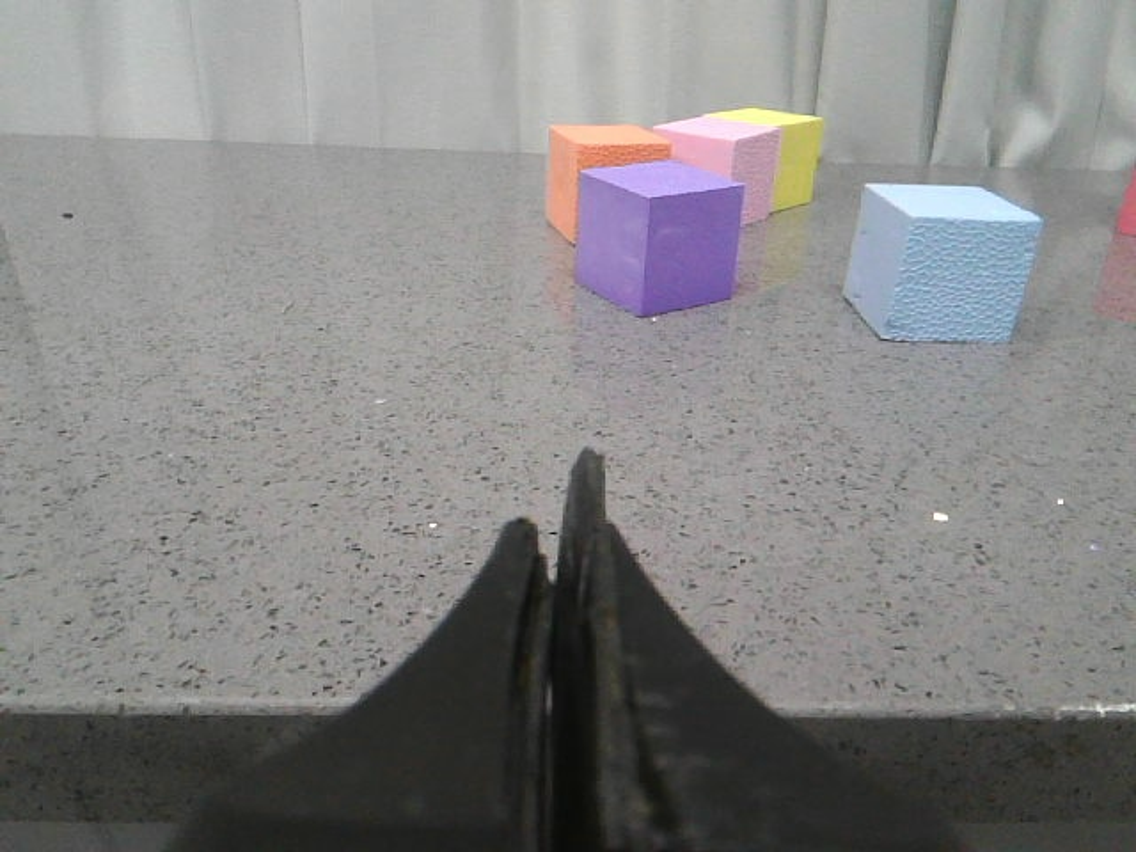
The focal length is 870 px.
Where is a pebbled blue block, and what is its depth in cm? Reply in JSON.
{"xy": [941, 261], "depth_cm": 39.0}
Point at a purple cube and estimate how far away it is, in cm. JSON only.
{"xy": [661, 222], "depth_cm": 40.6}
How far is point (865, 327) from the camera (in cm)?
42.3
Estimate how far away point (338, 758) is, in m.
0.063
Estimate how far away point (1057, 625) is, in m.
0.232
